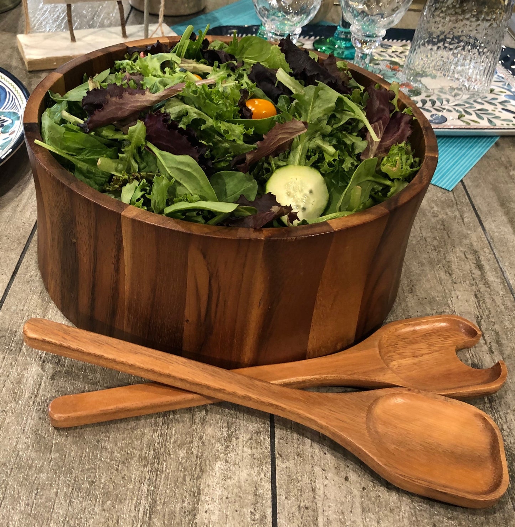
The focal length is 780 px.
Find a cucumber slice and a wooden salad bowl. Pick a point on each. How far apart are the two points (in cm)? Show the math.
Cucumber slice: at (299, 190), depth ≈ 51.6 cm
Wooden salad bowl: at (216, 261), depth ≈ 47.0 cm
Offset in the image plane ≈ 7.0 cm
Depth offset = 51.6 − 47.0 = 4.6 cm
Distance = √(offset in the image plane² + depth offset²) = √(7.0² + 4.6²) = 8.4 cm
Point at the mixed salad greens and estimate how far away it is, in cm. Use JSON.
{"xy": [233, 134], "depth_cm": 53.1}
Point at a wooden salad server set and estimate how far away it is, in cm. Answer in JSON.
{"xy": [352, 419], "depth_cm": 49.6}
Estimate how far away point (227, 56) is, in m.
0.623
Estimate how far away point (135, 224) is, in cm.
46.3
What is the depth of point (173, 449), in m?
0.495
